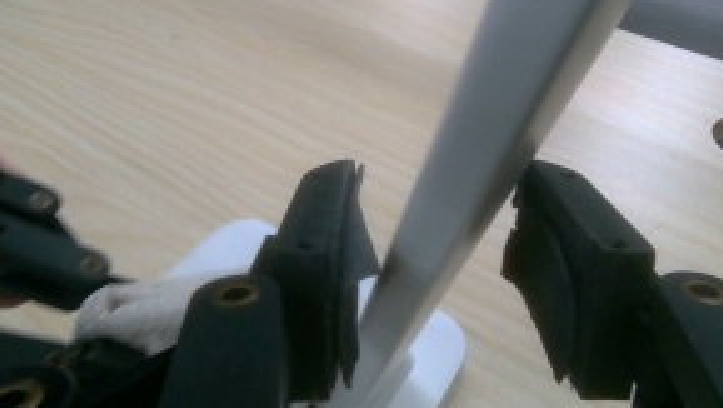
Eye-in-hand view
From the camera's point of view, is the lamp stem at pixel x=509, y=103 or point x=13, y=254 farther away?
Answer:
point x=13, y=254
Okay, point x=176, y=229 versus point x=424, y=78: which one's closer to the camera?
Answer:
point x=176, y=229
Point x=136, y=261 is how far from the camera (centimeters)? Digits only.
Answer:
25.1
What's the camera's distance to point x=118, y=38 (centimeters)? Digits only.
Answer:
38.6
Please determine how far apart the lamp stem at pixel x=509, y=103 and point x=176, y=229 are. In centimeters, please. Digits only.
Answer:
23.2
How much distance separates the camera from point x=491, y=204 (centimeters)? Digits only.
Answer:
7.4
